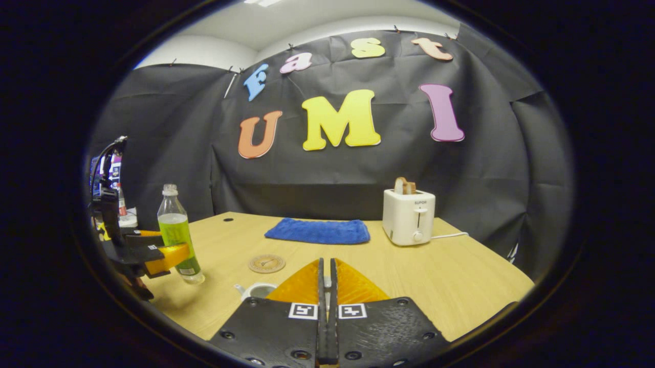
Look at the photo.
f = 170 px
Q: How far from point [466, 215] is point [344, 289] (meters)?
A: 0.716 meters or so.
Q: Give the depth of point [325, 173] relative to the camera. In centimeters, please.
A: Roughly 71.9 centimeters from the viewpoint.
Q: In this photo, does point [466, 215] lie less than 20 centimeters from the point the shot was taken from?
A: no
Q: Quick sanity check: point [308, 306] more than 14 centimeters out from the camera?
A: no
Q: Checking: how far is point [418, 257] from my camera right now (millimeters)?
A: 341 millimeters.
